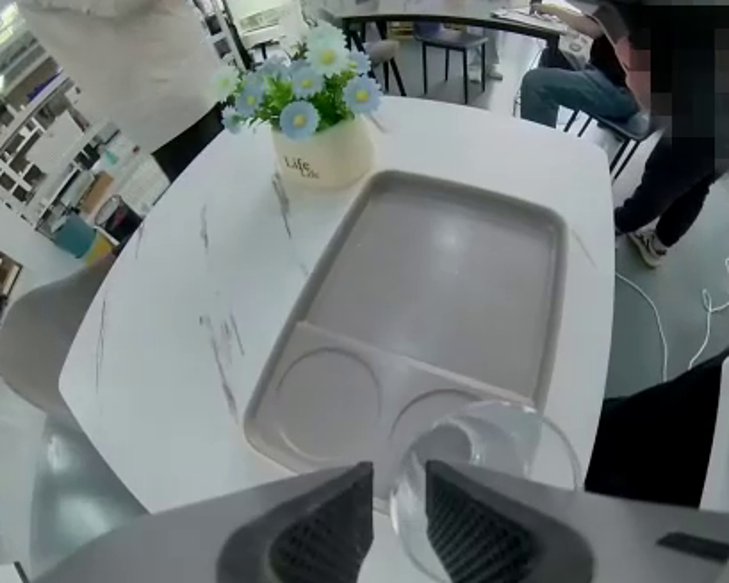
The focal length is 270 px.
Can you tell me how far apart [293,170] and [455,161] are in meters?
0.210

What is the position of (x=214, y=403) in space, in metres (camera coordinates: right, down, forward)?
(-0.152, 0.107, 0.239)

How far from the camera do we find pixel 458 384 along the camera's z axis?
0.192 metres

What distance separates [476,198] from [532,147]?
174mm

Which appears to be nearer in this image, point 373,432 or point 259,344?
point 373,432

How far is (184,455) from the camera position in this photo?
219mm

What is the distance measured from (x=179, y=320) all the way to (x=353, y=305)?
8.76 inches

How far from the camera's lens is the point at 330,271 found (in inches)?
10.62

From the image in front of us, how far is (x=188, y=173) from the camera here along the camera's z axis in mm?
460

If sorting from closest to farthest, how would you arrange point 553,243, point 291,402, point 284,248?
1. point 291,402
2. point 553,243
3. point 284,248

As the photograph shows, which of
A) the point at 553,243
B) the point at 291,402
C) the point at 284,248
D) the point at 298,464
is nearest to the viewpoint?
the point at 298,464

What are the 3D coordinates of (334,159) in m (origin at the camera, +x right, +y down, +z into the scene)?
(-0.038, -0.158, 0.313)

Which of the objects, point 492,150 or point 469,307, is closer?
point 469,307

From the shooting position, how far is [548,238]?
24.4 cm

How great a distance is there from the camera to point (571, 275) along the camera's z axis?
0.231 m

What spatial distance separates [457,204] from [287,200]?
21.5 centimetres

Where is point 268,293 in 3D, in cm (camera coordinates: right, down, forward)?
(-10.4, 0.1, 28.7)

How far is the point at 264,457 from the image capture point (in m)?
0.181

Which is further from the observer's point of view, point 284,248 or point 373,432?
point 284,248

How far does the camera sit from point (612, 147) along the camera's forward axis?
4.599 feet

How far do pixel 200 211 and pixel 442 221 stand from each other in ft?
1.171

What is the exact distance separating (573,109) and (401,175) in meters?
1.380

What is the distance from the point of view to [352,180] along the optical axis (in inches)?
13.34
